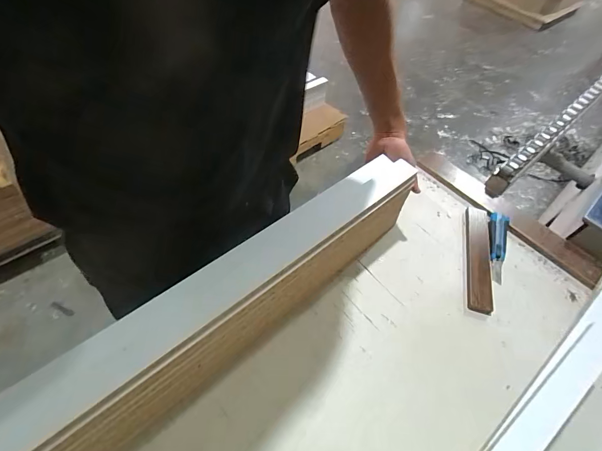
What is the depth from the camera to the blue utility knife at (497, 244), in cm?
71.7
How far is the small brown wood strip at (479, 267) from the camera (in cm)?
71.6
